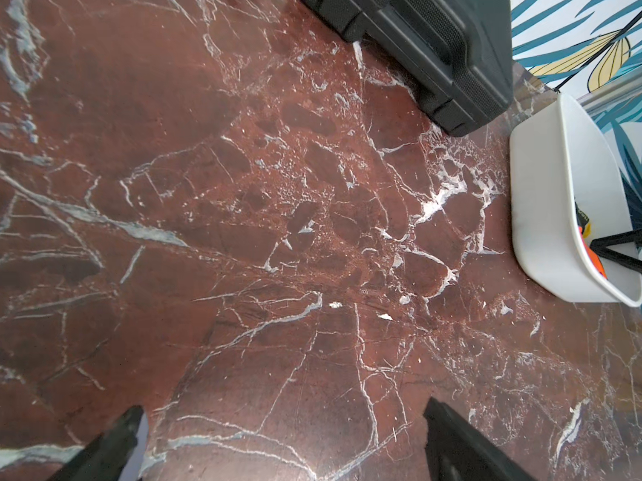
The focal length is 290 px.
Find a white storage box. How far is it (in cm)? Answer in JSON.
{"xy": [565, 170], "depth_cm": 31.2}
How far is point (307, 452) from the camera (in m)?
0.17
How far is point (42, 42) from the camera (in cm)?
15.5
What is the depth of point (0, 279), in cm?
12.7
